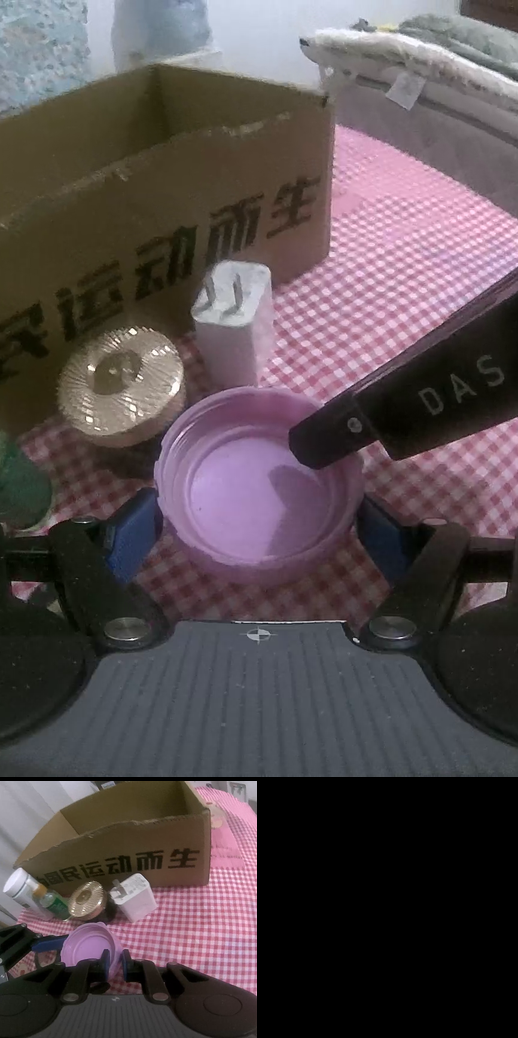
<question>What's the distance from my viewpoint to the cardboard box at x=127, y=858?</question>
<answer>0.17 metres</answer>
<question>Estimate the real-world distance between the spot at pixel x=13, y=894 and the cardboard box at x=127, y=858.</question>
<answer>0.18 metres</answer>
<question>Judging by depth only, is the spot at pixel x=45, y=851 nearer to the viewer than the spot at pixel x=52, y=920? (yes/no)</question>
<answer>Yes</answer>
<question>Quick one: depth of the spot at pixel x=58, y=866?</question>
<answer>0.20 metres</answer>
